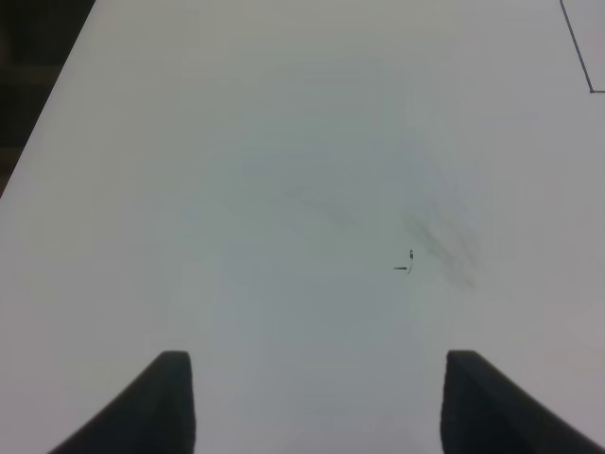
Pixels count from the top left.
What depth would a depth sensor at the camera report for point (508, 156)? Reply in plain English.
I'd estimate 19.3 inches.

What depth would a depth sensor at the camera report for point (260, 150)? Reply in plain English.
Roughly 19.8 inches from the viewpoint.

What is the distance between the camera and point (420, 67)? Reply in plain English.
Somewhere near 22.4 inches.

